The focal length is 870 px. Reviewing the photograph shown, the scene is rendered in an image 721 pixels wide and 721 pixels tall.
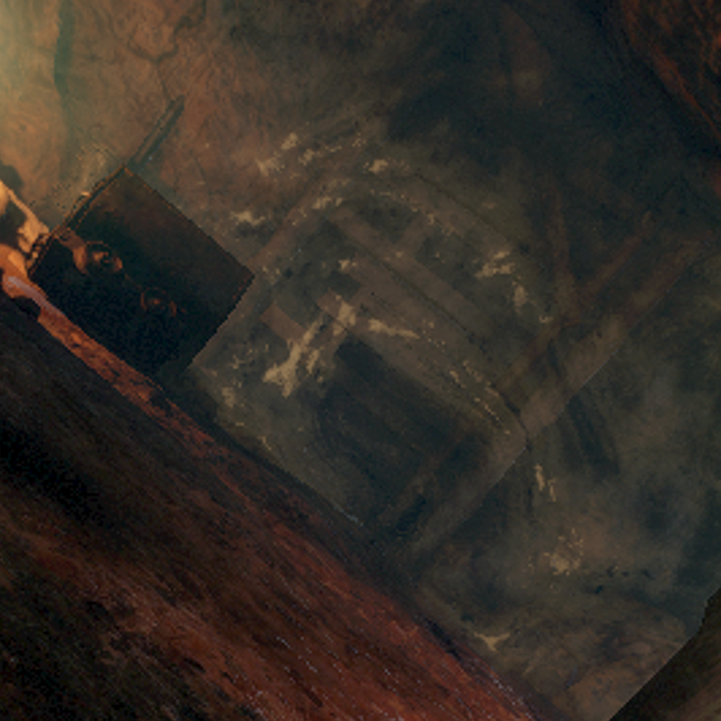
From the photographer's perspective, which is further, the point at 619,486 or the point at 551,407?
the point at 619,486

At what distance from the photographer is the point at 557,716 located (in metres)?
7.44

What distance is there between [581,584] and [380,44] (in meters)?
6.56

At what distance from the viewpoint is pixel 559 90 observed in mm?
10607

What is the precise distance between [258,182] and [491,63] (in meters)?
2.87

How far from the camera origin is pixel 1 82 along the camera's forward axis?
984 centimetres

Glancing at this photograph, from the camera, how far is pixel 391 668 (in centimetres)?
468

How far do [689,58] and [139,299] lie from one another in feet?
14.4

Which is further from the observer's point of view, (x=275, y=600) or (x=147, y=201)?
(x=147, y=201)

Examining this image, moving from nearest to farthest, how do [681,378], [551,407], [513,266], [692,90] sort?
1. [692,90]
2. [551,407]
3. [513,266]
4. [681,378]

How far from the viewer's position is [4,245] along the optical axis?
8095 millimetres

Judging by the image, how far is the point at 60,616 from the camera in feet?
7.63

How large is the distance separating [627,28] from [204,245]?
3688mm

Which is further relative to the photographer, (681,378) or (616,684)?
(681,378)

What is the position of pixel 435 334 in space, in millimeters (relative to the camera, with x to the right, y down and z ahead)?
(767, -188, 9863)

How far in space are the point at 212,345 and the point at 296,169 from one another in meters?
2.38

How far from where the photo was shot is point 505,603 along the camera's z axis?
920 centimetres

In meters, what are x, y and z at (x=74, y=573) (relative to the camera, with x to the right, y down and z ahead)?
(-0.96, 0.71, 2.74)

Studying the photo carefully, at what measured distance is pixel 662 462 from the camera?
10603 mm

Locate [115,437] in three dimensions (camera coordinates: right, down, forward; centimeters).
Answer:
(-132, 43, 456)

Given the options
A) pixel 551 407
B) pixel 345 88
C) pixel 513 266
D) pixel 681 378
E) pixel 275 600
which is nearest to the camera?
pixel 275 600

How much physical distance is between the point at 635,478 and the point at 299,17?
6657 mm

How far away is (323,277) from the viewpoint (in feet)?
39.5
